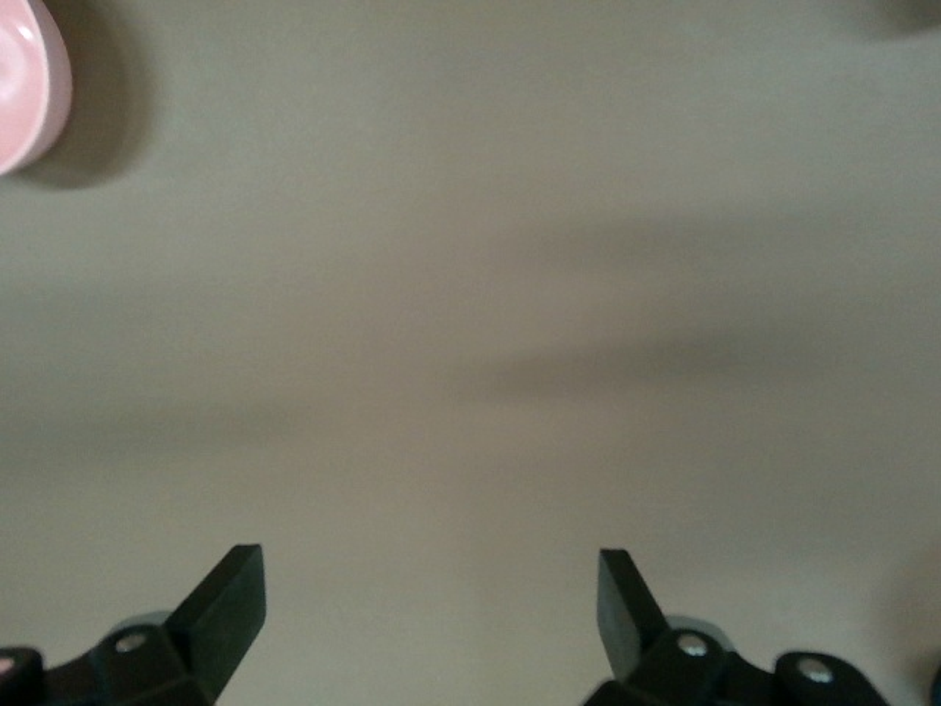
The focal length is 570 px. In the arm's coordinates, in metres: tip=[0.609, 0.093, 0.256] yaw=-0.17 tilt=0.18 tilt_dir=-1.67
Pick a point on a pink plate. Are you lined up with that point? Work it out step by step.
Pink plate: pixel (34, 59)
Going straight down, the gripper lands at: (450, 335)
Gap right in the picture: about -0.245 m
Gap up in the picture: about 0.178 m
Picture right, in the arm's axes = (cos(yaw), sin(yaw)) = (cos(-0.17), sin(-0.17)) = (0.986, -0.169)
Picture up, in the arm's axes = (-sin(yaw), cos(yaw)) = (0.169, 0.986)
Move = gap right * picture right + gap up * picture up = -0.245 * (0.986, -0.169) + 0.178 * (0.169, 0.986) = (-0.211, 0.217) m
New position = tip + move = (0.609, 0.093) + (-0.211, 0.217) = (0.398, 0.310) m
Distance to move = sqrt((-0.211)^2 + 0.217^2) = 0.303 m
Lined up (within 0.02 m)? 0.303 >= 0.02, so no
